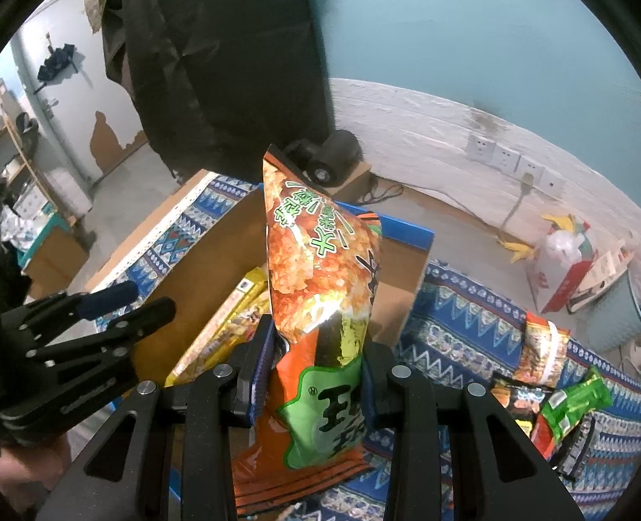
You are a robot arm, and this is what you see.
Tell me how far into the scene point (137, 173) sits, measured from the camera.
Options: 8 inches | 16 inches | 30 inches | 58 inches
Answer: 58 inches
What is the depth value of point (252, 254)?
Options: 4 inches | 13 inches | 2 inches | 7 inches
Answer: 13 inches
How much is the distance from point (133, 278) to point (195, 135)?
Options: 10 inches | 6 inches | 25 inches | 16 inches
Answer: 16 inches
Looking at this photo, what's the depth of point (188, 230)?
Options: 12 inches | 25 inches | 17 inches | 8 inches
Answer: 17 inches
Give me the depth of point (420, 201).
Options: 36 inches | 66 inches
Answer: 36 inches
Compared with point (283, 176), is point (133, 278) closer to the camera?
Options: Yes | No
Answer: No
